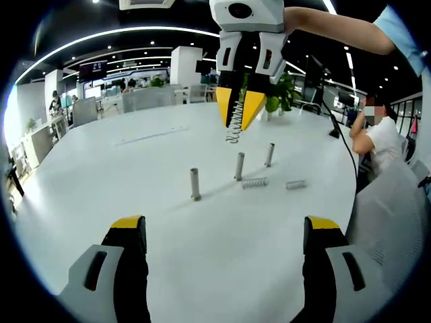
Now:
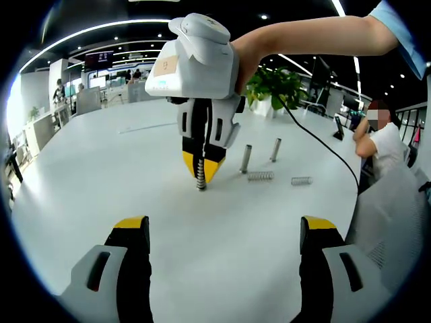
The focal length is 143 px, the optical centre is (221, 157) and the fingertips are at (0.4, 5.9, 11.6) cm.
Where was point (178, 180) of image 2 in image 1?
[176, 191]
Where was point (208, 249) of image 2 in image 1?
[207, 257]
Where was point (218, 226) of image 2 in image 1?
[215, 235]
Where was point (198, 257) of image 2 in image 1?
[197, 264]
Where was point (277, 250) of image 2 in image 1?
[276, 255]
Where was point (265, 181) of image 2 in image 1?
[259, 188]
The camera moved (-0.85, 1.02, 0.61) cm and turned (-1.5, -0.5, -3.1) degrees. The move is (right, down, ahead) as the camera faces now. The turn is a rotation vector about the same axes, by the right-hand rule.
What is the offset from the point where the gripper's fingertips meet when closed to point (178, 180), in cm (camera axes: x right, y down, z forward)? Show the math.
In image 1: (176, 191)
Lens distortion: small
Corrected for the turn = (176, 191) rotated by (1.5, 0.5, 3.1) degrees = (176, 185)
Shift in y = 185 − 180 = 5 px, too small to triangulate
Depth by eye ≈ 23.9 cm
Right of the camera ≈ -7.4 cm
Down from the camera ≈ 4.1 cm
Offset = (right, down, depth) − fingertips = (-7.4, 4.1, 23.9) − (0.4, 5.9, 11.6) = (-7.8, -1.8, 12.3) cm
Between the fingers? no
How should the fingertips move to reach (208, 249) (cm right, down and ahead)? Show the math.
In image 1: (207, 257)
Lens distortion: too large to triangulate
Depth by eye ≈ 14.1 cm
Right of the camera ≈ -1.5 cm
Down from the camera ≈ 10.8 cm
Offset = (right, down, depth) − fingertips = (-1.5, 10.8, 14.1) − (0.4, 5.9, 11.6) = (-1.9, 4.9, 2.5) cm
Between the fingers? no
